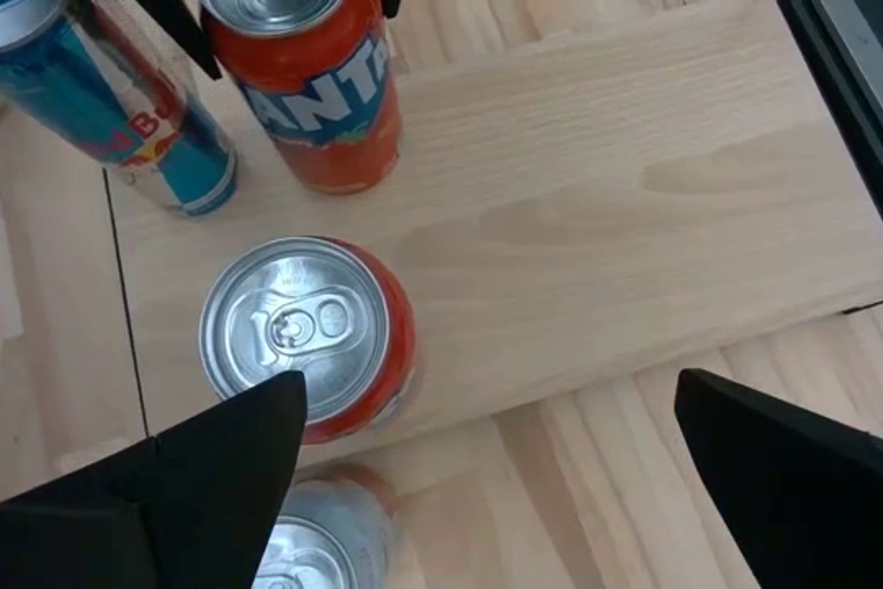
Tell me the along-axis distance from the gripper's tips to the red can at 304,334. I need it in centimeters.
4.2 cm
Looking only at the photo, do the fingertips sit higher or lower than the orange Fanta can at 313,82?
lower
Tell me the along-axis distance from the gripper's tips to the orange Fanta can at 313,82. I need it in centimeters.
11.2 cm
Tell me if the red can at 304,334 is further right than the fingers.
no
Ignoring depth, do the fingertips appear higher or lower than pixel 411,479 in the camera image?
higher
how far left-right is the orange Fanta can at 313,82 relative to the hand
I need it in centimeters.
5.9 cm left
